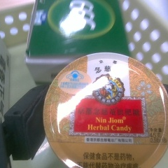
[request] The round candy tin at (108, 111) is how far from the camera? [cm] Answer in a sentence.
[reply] The round candy tin at (108, 111) is at a depth of 7.1 cm.
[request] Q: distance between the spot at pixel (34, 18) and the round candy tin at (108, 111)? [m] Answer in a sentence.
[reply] Between the spot at pixel (34, 18) and the round candy tin at (108, 111), the distance is 0.094 m.
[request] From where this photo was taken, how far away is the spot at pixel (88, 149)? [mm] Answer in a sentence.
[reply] The camera sees the spot at pixel (88, 149) at a depth of 67 mm.
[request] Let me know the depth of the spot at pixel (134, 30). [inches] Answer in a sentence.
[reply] Relative to the camera, the spot at pixel (134, 30) sits at a depth of 6.1 in.
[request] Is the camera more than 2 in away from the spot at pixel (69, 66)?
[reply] yes
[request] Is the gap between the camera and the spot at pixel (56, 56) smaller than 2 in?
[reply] no
